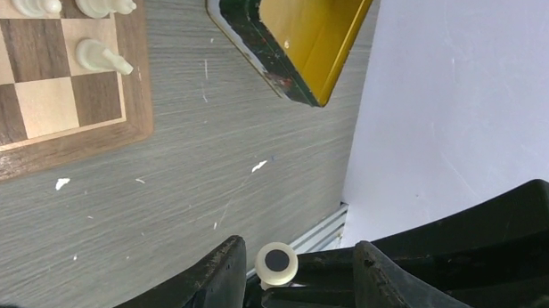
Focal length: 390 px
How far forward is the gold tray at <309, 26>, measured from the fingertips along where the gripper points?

~0.363 meters

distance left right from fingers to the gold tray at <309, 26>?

right 0.010 meters

